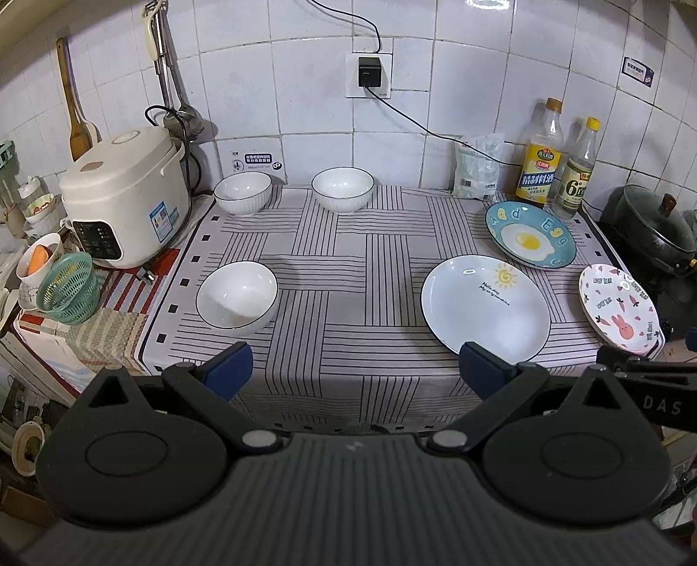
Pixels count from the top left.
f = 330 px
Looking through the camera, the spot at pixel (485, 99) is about fifty-five centimetres away.
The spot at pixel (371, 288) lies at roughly fifty centimetres from the camera.
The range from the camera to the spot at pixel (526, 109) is fifty-five centimetres.
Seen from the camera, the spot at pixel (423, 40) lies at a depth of forty-eight centimetres.
